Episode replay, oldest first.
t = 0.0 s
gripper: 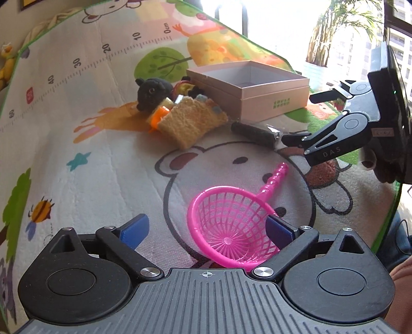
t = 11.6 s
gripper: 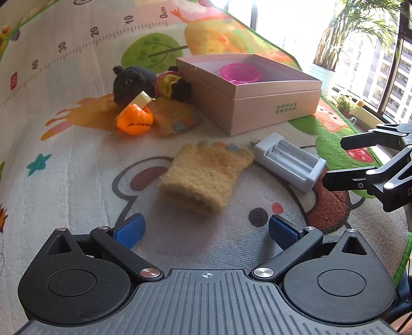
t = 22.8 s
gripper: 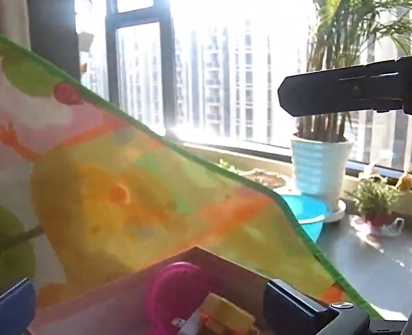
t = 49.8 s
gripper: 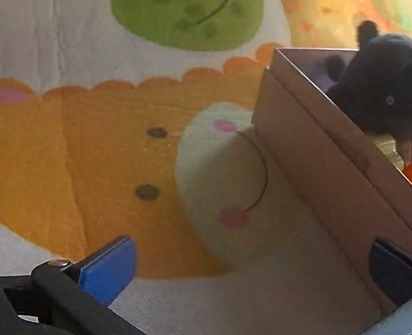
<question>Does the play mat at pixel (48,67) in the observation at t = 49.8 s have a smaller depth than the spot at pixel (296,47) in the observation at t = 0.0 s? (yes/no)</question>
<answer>yes</answer>
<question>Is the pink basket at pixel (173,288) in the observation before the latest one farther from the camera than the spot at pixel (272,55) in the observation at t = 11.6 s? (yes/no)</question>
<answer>no</answer>
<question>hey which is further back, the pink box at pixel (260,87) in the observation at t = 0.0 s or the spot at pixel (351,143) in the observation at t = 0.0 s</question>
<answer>the pink box at pixel (260,87) in the observation at t = 0.0 s</answer>
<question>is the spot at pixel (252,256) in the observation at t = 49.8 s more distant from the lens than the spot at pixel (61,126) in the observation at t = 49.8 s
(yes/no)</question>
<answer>no</answer>
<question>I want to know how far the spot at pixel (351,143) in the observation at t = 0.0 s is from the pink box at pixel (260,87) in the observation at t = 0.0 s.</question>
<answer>17.4 cm</answer>
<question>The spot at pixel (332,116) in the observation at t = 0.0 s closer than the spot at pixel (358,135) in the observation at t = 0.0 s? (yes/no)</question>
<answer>no</answer>
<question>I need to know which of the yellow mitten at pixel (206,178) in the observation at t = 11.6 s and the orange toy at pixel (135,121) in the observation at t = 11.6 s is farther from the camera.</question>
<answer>the orange toy</answer>
